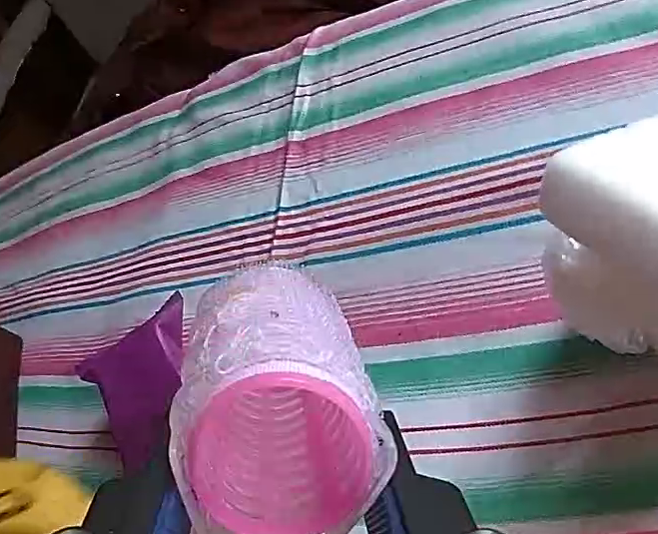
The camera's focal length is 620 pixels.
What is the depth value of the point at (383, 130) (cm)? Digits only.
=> 26.9
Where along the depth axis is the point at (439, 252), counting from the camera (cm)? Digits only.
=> 22.4
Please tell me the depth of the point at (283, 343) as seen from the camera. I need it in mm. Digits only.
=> 103
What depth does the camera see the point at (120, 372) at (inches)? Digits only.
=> 8.9
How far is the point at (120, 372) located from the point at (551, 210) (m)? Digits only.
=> 0.170
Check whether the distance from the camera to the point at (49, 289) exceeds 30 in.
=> Nope.
